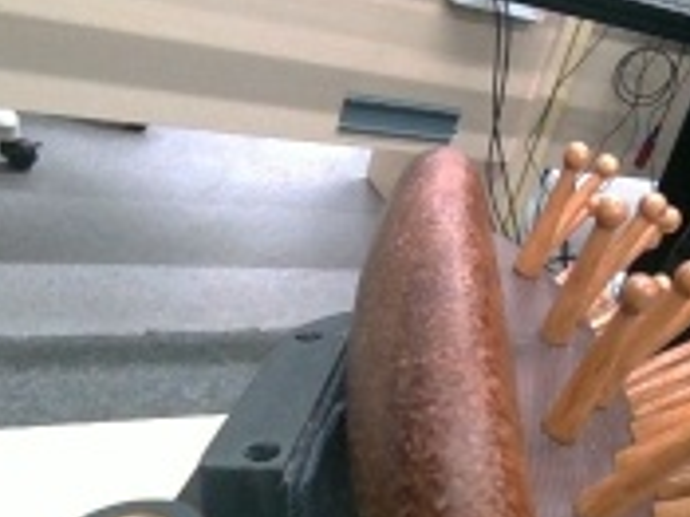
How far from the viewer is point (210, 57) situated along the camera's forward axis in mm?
1329

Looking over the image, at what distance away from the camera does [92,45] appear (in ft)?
4.18

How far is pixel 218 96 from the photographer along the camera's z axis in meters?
1.37

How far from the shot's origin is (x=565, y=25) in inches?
57.01

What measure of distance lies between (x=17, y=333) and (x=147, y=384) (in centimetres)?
21.3

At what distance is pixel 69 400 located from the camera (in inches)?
50.69

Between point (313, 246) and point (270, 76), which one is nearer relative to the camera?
point (270, 76)

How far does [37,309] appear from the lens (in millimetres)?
1450

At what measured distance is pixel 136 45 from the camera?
4.228 ft

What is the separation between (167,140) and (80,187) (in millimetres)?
313

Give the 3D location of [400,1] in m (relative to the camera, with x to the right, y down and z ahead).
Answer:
(0.091, -0.391, 1.352)

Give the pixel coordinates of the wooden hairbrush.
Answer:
(483, 463)

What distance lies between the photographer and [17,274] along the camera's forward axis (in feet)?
4.99

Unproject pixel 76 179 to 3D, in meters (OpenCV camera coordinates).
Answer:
(-0.516, -0.151, 1.825)

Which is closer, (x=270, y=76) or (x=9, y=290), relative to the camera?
(x=270, y=76)

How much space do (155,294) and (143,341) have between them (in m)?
0.14

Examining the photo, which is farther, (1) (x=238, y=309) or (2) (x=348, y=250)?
(2) (x=348, y=250)

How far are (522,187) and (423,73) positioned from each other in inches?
12.76
